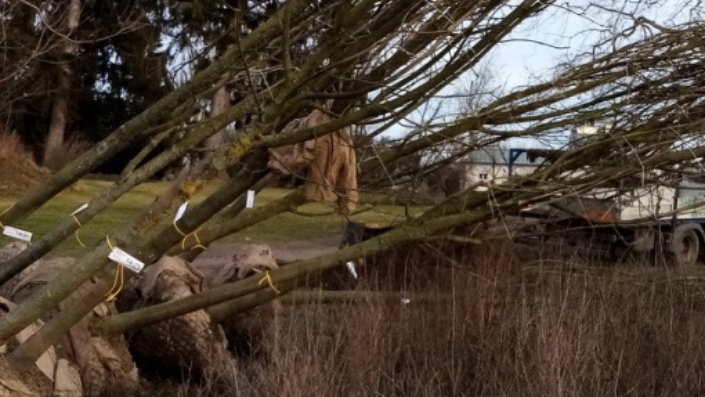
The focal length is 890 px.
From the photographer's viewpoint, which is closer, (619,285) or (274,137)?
(274,137)

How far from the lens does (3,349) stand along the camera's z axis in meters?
4.03

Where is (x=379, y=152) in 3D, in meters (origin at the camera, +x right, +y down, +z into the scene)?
(0.14, -0.23, 4.50)

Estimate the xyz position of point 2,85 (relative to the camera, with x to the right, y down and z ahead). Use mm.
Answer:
(-11080, -3587, 27749)

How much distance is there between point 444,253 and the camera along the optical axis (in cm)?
503

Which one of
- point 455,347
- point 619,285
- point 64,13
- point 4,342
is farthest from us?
point 64,13

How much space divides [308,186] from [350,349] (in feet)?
2.60

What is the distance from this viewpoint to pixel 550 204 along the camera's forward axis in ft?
14.2

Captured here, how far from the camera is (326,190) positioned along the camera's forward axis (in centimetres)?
422

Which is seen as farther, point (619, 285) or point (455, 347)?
point (619, 285)

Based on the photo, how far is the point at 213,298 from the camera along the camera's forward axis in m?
4.68

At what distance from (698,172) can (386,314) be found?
170cm

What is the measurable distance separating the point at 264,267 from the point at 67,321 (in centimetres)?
183

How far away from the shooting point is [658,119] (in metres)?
4.13

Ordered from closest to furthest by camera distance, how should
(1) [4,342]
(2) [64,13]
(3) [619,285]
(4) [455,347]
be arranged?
1. (1) [4,342]
2. (4) [455,347]
3. (3) [619,285]
4. (2) [64,13]

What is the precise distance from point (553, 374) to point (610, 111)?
1.33 m

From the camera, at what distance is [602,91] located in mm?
4175

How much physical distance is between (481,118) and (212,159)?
1229mm

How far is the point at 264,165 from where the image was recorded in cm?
408

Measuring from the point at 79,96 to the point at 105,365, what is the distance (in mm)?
27298

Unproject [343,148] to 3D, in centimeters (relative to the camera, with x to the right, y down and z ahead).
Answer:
(-4, -24, 429)

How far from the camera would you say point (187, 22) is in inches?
1045

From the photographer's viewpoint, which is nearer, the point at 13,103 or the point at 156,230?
the point at 156,230
